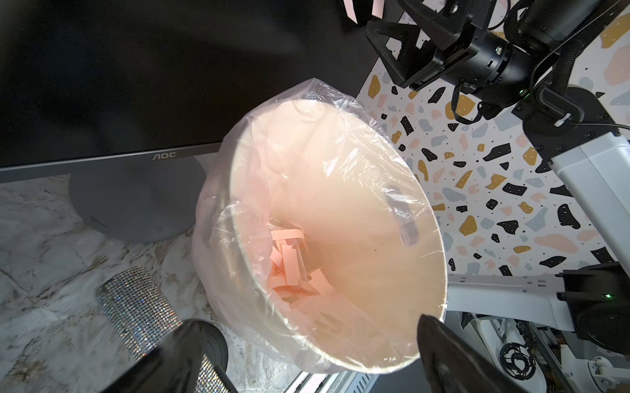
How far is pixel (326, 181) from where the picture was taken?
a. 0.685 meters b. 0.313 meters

b

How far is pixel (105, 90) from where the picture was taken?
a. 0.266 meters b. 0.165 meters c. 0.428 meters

b

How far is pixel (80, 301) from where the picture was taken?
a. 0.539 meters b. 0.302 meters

b

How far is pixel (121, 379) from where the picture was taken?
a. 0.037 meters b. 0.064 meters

b

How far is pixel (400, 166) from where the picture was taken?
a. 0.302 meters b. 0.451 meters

a

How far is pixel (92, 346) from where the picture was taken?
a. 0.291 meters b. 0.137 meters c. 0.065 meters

a

